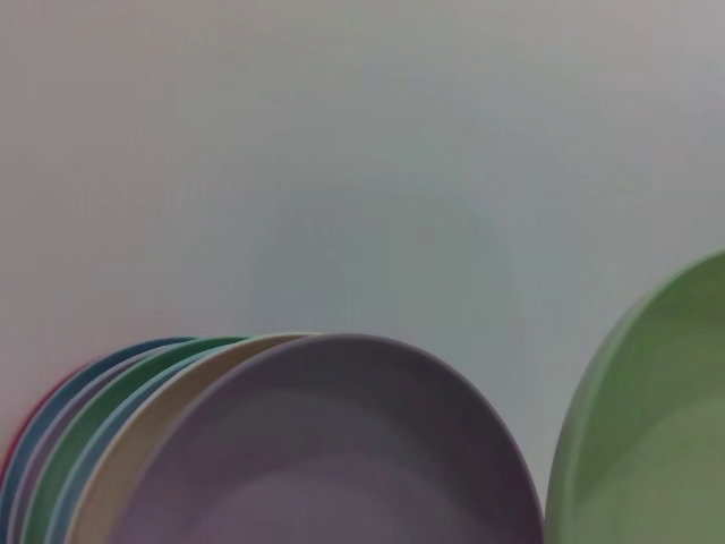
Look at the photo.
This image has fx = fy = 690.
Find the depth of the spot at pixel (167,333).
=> 0.432 metres
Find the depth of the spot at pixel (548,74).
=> 0.571 metres
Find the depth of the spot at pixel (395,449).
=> 0.302 metres
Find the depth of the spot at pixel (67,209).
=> 0.417 metres
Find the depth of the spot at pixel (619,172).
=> 0.593 metres
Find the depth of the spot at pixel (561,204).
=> 0.566 metres
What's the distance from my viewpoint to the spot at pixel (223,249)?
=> 0.452 metres
